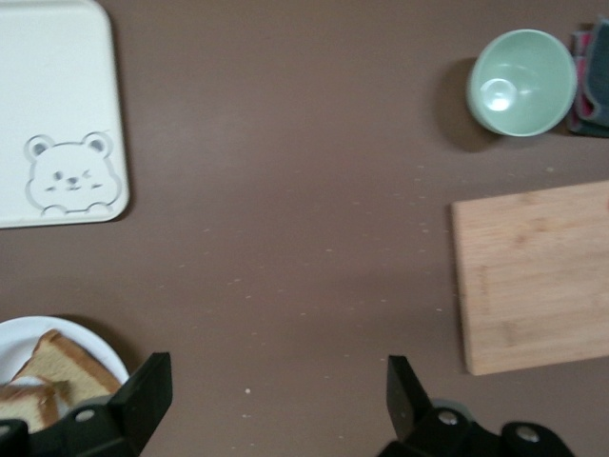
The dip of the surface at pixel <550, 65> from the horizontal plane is 53 degrees.
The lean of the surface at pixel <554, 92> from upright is 36 degrees.
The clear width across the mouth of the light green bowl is 4.4 inches.
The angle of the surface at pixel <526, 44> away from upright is 35 degrees.
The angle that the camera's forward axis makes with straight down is 5 degrees.
